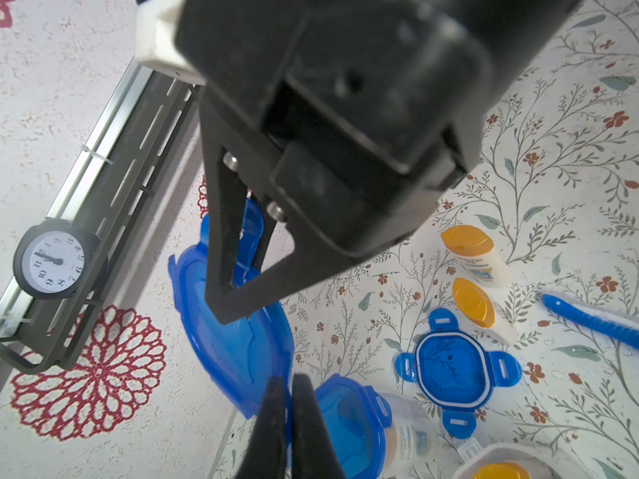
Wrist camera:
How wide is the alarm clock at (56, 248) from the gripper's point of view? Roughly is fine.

8 centimetres

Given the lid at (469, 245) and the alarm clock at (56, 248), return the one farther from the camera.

The alarm clock

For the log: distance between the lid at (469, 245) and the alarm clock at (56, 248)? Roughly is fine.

47 centimetres

